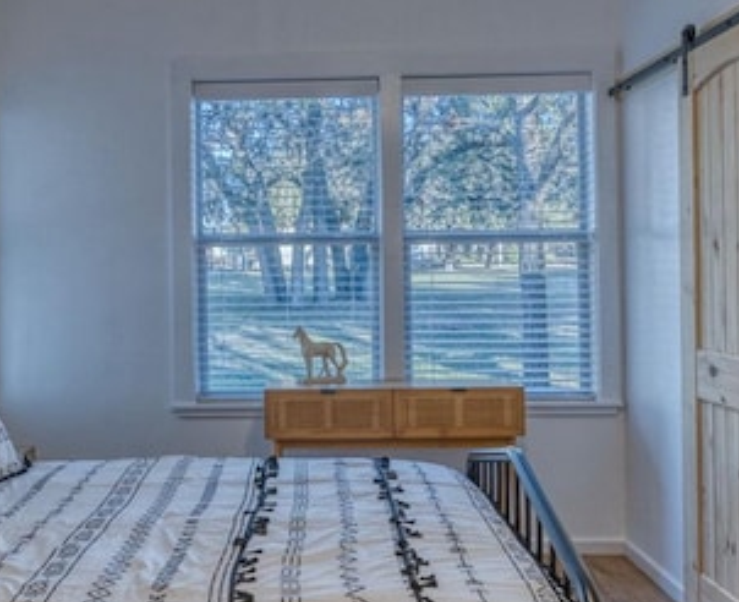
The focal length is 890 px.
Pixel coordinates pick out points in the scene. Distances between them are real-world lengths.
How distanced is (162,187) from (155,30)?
2.39ft

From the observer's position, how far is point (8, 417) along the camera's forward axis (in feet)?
13.5

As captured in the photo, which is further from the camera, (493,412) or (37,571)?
(493,412)

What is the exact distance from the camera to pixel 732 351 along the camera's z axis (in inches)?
127

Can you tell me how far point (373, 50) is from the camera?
4250 millimetres

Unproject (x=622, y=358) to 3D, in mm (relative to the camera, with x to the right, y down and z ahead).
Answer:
(1152, 274, 4364)

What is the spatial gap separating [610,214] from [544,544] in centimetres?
235

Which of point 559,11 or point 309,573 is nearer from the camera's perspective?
point 309,573

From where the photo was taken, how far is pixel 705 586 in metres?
3.37

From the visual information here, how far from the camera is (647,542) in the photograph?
407 centimetres

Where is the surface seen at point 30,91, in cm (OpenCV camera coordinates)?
(-162, -100, 412)

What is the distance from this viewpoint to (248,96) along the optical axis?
4225 millimetres

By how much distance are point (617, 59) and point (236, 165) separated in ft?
5.97

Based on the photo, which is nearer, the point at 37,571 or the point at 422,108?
the point at 37,571

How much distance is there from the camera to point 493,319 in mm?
4385

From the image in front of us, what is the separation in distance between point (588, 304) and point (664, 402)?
0.68 m

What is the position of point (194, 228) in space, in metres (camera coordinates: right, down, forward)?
(-0.85, -0.35, 4.24)

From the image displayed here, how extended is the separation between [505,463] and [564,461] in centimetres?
157

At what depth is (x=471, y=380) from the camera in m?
4.29

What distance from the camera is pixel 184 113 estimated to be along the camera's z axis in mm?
4190

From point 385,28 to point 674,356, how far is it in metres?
1.93
